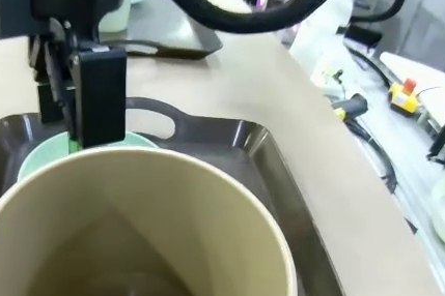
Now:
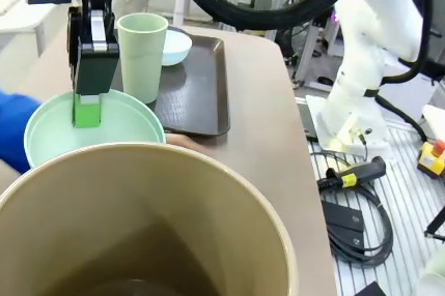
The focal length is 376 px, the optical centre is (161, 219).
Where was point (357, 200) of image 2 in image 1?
[350, 134]
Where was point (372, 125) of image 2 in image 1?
[343, 66]
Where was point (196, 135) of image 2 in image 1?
[182, 52]
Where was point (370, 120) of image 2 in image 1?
[341, 61]
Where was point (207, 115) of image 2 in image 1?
[188, 41]
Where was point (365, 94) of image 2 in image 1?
[337, 32]
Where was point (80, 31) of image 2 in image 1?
moved
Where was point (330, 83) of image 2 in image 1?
hidden
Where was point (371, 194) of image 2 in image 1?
[359, 129]
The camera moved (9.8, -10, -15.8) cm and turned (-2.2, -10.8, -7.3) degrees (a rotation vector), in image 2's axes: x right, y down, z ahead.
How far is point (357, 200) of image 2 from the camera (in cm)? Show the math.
Match in image 1: (350, 134)
Lens distortion: too large to triangulate
Depth by eye ~ 79.2 cm
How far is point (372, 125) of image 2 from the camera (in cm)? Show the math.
Match in image 1: (343, 66)
Lens distortion: too large to triangulate
Depth by eye ~ 86.4 cm
